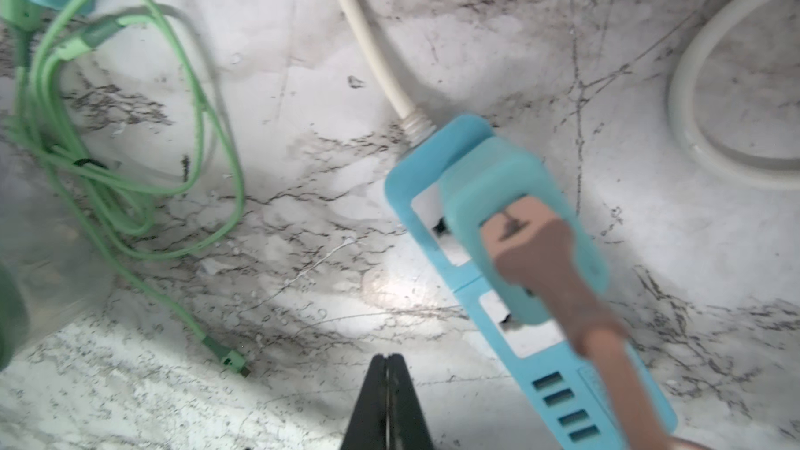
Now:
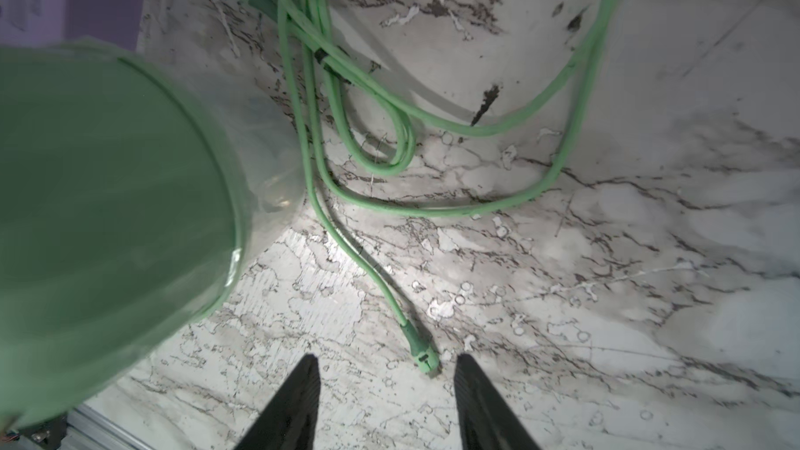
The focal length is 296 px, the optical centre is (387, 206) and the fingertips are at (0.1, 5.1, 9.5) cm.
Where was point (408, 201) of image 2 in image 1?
[175, 246]
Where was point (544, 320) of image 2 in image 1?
[293, 308]
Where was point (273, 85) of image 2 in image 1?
[71, 192]
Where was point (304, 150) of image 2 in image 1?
[93, 234]
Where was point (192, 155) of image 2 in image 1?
out of view
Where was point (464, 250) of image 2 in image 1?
[222, 271]
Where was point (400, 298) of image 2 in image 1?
[199, 320]
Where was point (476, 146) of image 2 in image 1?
[194, 197]
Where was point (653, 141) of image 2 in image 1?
[284, 164]
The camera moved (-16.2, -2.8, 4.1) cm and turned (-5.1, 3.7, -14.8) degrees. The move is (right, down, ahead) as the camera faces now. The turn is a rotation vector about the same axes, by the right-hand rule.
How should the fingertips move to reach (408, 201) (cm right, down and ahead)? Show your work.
Same point in image 1: (175, 246)
Lens distortion: small
Without the rotation = (175, 246) rotated by (5.1, -3.7, 14.8) degrees = (145, 160)
Shift in x = 145 - 408 = -263 px
Pixels from centre = 145 - 387 = -242 px
Depth = (focal length * move right - pixels from centre * move ahead) / shift = (296 * (-16.2) - (-242) * 4.1) / (-263) = (-4795.2 - (-992.2)) / (-263) = -3803 / (-263) = 14.5 cm
Right of the camera = (x - centre x) * depth / focal length = (408 - 387) * 14.5 / 296 = 1.0 cm
Down from the camera = (y - centre y) * depth / focal length = (201 - 206) * 14.5 / 296 = -0.2 cm
Offset = (right, down, depth) - fingertips = (1.0, -0.2, 14.5) - (0.1, 5.1, 9.5) = (0.9, -5.3, 5.0) cm
Would the fingertips close on that exact spot? no
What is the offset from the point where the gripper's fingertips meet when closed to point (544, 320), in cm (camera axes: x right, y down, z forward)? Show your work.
Same point in image 1: (293, 308)
Lens distortion: small
Without the rotation = (293, 308) rotated by (5.1, -3.7, 14.8) degrees = (254, 252)
Shift in x = 254 - 544 = -290 px
Pixels from centre = 254 - 387 = -133 px
Depth = (focal length * move right - pixels from centre * move ahead) / shift = (296 * (-16.2) - (-133) * 4.1) / (-290) = (-4795.2 - (-545.3)) / (-290) = -4249.9 / (-290) = 14.7 cm
Right of the camera ≈ 7.8 cm
Down from the camera ≈ 5.3 cm
Offset = (right, down, depth) - fingertips = (7.8, 5.3, 14.7) - (0.1, 5.1, 9.5) = (7.7, 0.2, 5.2) cm
Would the fingertips close on that exact spot? no
